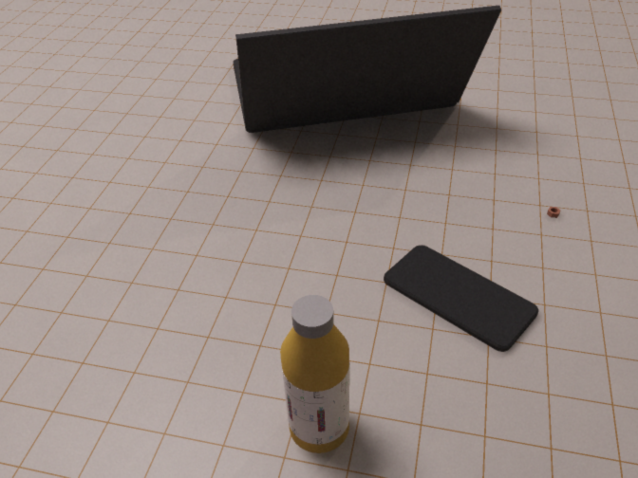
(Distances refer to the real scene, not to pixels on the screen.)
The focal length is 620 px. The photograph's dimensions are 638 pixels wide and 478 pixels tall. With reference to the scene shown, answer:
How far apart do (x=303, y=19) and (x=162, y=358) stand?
31.02 inches

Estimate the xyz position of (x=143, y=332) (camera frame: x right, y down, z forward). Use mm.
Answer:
(-177, 94, 631)

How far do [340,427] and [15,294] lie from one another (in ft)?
1.29

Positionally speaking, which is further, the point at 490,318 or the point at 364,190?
the point at 364,190

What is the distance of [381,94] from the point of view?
2.839ft

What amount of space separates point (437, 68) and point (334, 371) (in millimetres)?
516

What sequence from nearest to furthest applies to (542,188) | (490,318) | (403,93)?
(490,318), (542,188), (403,93)

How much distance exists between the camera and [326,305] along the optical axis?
17.58 inches

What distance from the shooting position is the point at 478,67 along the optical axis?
101.6 cm

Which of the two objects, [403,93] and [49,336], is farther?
[403,93]

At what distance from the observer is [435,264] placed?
2.222ft

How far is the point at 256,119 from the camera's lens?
868 millimetres

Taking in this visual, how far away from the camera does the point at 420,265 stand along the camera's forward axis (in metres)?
0.68

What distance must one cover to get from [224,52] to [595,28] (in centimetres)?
65.7

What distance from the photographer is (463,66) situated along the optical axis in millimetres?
840

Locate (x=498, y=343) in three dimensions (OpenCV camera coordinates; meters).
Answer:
(0.172, 0.100, 0.596)

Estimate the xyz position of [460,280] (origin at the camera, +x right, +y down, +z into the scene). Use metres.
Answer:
(0.150, 0.044, 0.659)

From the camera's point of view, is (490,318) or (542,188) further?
(542,188)

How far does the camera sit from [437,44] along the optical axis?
78.2 cm

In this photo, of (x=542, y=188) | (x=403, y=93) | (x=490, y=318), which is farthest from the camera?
(x=403, y=93)

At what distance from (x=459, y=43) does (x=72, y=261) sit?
539 millimetres

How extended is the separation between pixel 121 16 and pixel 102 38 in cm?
9.6

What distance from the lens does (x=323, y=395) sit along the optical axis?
47.1 cm
